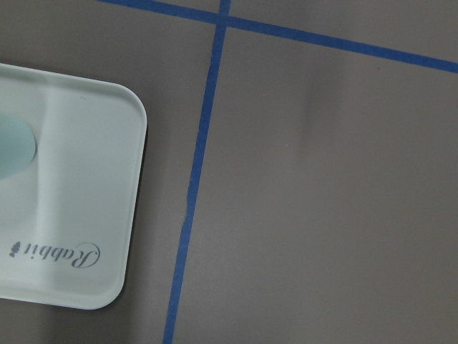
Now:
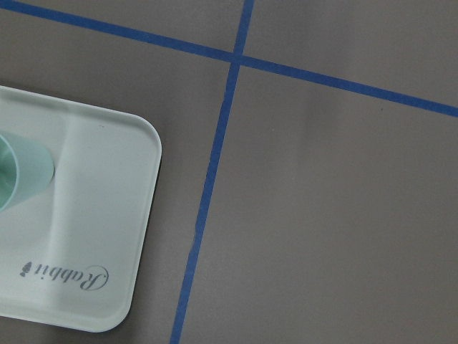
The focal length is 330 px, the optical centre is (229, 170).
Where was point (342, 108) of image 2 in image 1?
[336, 69]
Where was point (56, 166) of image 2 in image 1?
[38, 142]
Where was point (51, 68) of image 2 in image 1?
[26, 37]
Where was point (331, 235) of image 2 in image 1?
[328, 202]
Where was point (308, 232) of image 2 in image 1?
[303, 200]
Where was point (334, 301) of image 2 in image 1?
[332, 269]
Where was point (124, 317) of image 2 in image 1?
[118, 294]
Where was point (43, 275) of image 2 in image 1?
[33, 255]
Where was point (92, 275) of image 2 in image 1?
[83, 253]
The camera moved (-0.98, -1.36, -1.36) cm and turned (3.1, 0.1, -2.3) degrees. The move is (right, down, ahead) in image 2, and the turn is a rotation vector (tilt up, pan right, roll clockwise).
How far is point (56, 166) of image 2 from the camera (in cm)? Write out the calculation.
Match in image 1: (38, 142)
Lens distortion: small
Corrected for the turn = (38, 142) rotated by (-3.1, -0.1, 2.3) degrees = (39, 152)
Parallax in x = 39 - 56 = -17 px
Pixels from centre = 39 - 229 = -190 px
Depth = (focal length * move right - pixels from centre * move ahead) / parallax = (330 * (-0.98) - (-190) * (-1.36)) / (-17) = (-323.4 - 258.4) / (-17) = -581.8 / (-17) = 34.2 cm
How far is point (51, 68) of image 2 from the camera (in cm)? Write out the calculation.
Match in image 1: (26, 37)
Lens distortion: small
Corrected for the turn = (26, 37) rotated by (-3.1, -0.1, 2.3) degrees = (34, 49)
Parallax in y = 49 - 68 = -19 px
Pixels from centre = 49 - 170 = -121 px
Depth = (focal length * move down - pixels from centre * move ahead) / parallax = (330 * (-1.36) - (-121) * (-1.36)) / (-19) = (-448.8 - 164.56) / (-19) = -613.36 / (-19) = 32.3 cm
